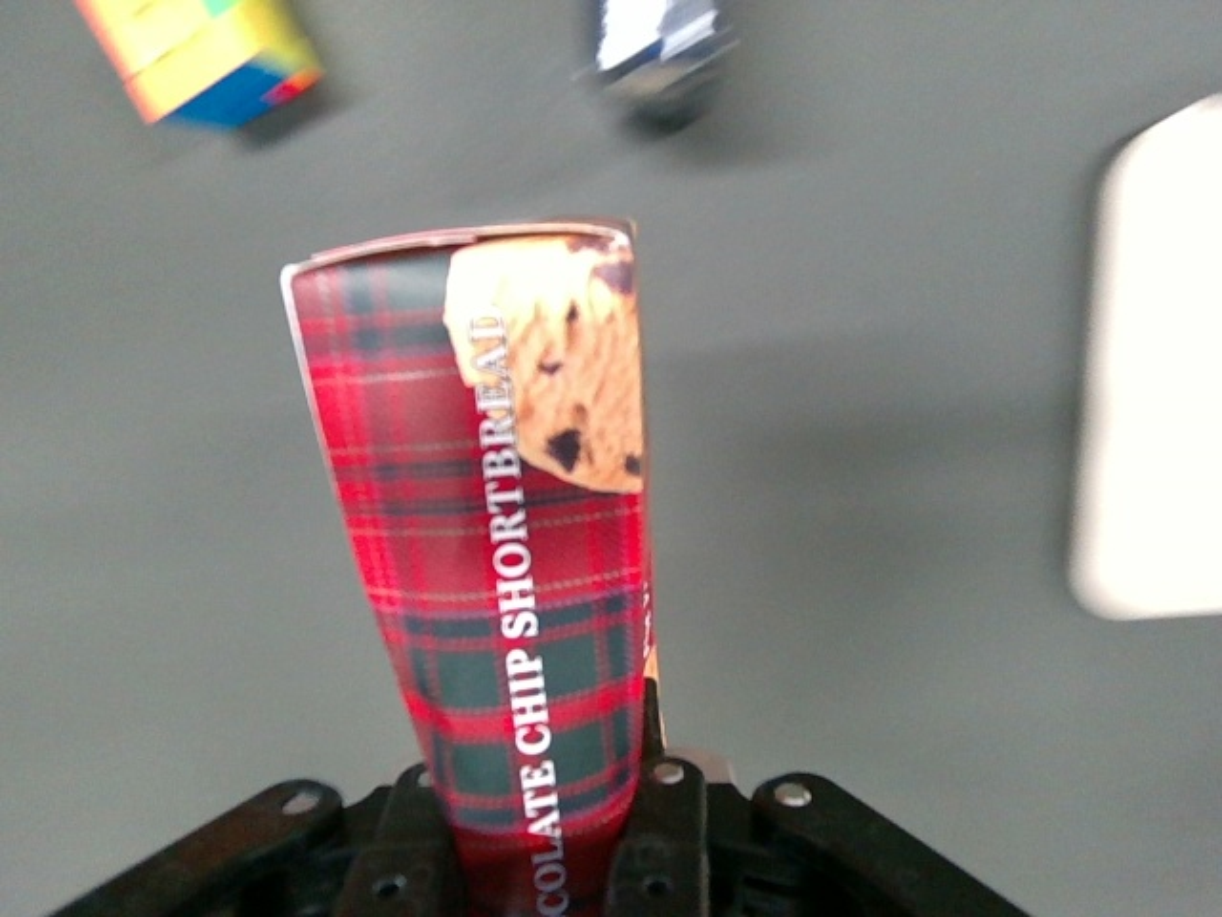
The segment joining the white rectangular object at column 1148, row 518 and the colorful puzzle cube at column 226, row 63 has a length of 50.8 cm.
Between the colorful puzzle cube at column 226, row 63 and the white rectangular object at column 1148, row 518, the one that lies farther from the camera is the white rectangular object.
